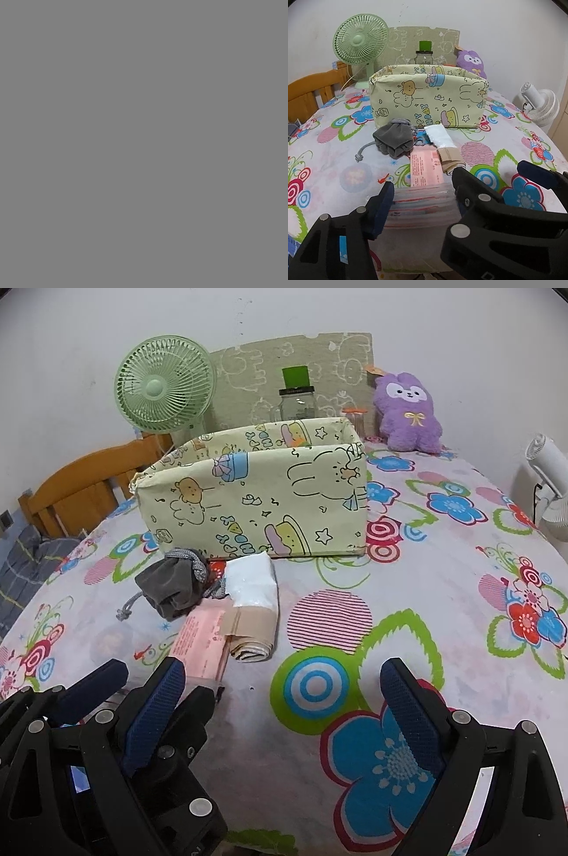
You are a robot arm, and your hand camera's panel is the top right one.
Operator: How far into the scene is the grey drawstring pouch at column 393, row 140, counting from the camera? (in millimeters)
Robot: Approximately 164 mm.
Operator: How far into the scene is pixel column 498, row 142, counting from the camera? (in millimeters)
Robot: Approximately 222 mm.
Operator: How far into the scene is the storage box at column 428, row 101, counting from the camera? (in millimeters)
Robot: Approximately 205 mm.
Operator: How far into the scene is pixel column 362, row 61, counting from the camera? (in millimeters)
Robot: Approximately 393 mm.
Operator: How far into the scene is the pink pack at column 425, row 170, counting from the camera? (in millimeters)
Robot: Approximately 155 mm.
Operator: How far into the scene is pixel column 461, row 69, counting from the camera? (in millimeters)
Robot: Approximately 297 mm.
